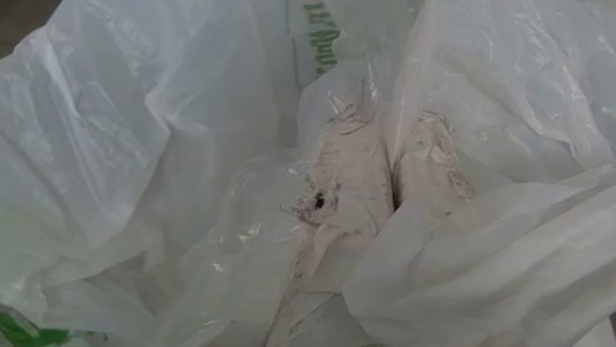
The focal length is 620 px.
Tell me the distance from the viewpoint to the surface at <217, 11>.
8 inches
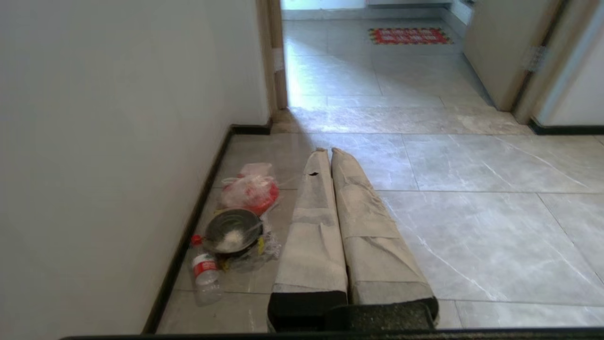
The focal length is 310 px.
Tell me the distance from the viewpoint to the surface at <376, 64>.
80 inches
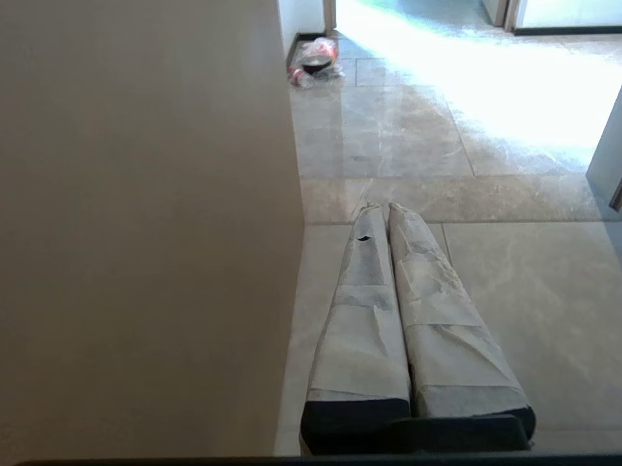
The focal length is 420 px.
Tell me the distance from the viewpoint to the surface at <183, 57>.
16 inches
